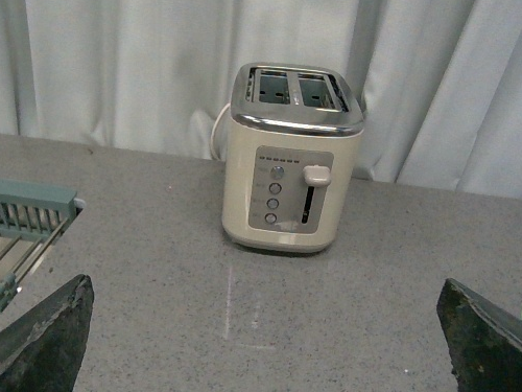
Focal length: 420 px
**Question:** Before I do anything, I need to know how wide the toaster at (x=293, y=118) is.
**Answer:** The toaster at (x=293, y=118): about 0.141 meters.

